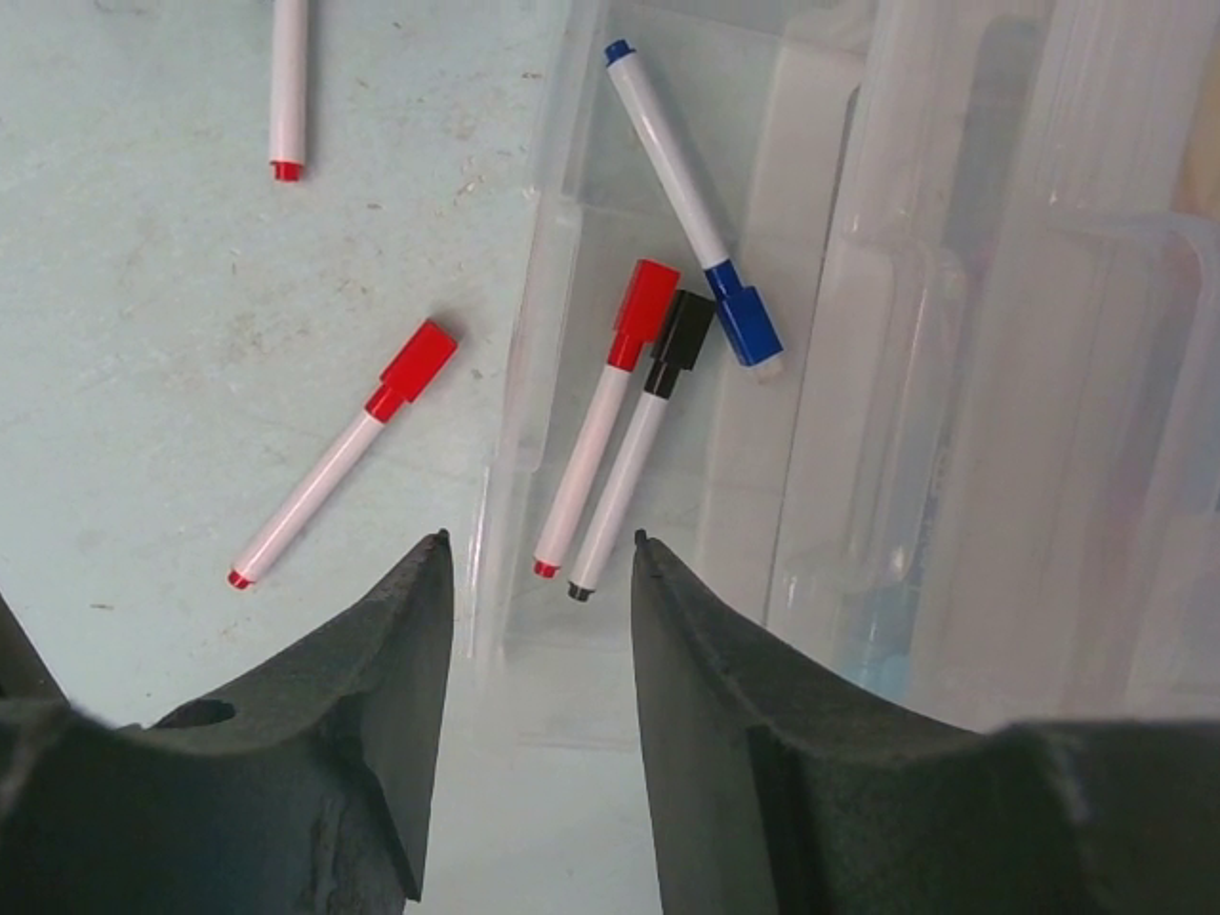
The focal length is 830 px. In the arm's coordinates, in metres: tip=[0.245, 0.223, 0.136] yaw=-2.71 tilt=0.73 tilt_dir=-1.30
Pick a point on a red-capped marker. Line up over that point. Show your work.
Red-capped marker: pixel (427, 351)
Going straight down, the gripper lands at: (489, 443)
Gap right in the picture ≈ -0.019 m
Gap up in the picture ≈ 0.031 m
Picture right, in the arm's axes = (cos(yaw), sin(yaw)) = (cos(-2.71), sin(-2.71)) = (-0.908, -0.418)
Picture up, in the arm's axes = (-sin(yaw), cos(yaw)) = (0.418, -0.908)
Move = gap right × picture right + gap up × picture up = -0.019 × (-0.908, -0.418) + 0.031 × (0.418, -0.908) = (0.030, -0.020) m
Goal = tip + move = (0.245, 0.223) + (0.030, -0.020) = (0.275, 0.203) m
Distance to move = √(0.030² + (-0.020)²) = 0.036 m
Lined up before the move (within 0.02 m)? 0.036 ≥ 0.02, so no
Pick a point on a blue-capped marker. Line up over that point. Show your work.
Blue-capped marker: pixel (742, 313)
Going straight down, the gripper lands at: (489, 443)
Gap right in the picture ≈ 0.078 m
Gap up in the picture ≈ 0.043 m
Picture right, in the arm's axes = (cos(yaw), sin(yaw)) = (cos(-2.71), sin(-2.71)) = (-0.908, -0.418)
Picture up, in the arm's axes = (-sin(yaw), cos(yaw)) = (0.418, -0.908)
Move = gap right × picture right + gap up × picture up = 0.078 × (-0.908, -0.418) + 0.043 × (0.418, -0.908) = (-0.053, -0.072) m
Goal = tip + move = (0.245, 0.223) + (-0.053, -0.072) = (0.192, 0.151) m
Distance to move = √((-0.053)² + (-0.072)²) = 0.089 m
Lined up before the move (within 0.02 m)? 0.089 ≥ 0.02, so no
